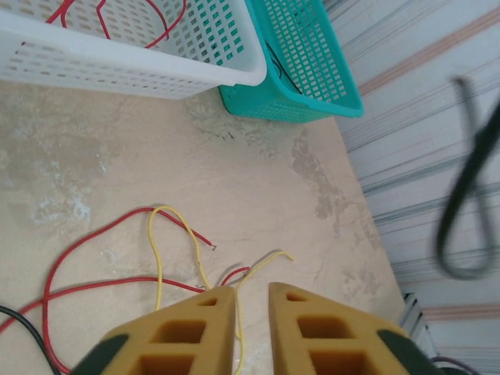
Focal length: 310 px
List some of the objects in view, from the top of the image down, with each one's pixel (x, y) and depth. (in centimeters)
- white plastic basket: [215, 43]; 33.8 cm
- teal plastic basket: [308, 78]; 55.4 cm
- black wire: [22, 319]; 19.2 cm
- yellow wire: [240, 333]; 31.1 cm

